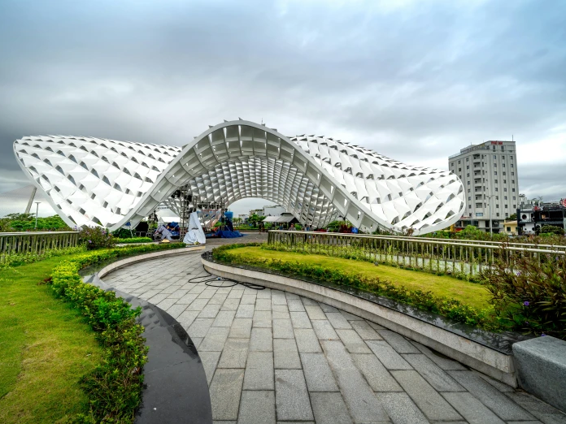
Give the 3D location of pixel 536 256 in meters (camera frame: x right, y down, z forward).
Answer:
(5.98, 1.04, 6.40)

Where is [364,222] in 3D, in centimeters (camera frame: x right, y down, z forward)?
(695, 84, 2269)

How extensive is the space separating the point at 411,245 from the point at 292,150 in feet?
54.0

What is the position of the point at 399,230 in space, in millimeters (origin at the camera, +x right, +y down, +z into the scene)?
(8924, 1380, 20465)

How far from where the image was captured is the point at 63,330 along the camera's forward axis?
3.63 metres

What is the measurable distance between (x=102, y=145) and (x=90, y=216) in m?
10.6

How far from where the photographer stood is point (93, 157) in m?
28.3

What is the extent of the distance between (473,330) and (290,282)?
14.1 feet

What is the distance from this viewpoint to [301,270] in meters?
7.69

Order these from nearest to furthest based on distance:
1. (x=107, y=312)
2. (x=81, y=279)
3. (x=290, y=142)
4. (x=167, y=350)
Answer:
1. (x=167, y=350)
2. (x=107, y=312)
3. (x=81, y=279)
4. (x=290, y=142)

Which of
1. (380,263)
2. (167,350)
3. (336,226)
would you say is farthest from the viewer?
(336,226)

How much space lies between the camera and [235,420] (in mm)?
2612

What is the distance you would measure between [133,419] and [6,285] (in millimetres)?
6228

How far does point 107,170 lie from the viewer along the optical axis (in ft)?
91.0

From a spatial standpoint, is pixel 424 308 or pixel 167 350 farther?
pixel 424 308

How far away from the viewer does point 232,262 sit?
962cm

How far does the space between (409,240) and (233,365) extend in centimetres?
702

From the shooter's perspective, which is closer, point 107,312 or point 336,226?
point 107,312

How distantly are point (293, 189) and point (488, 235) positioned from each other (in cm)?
3061

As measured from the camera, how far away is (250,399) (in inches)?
116

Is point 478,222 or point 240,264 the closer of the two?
point 240,264

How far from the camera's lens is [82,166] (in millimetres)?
27516

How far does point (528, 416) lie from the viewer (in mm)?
2701
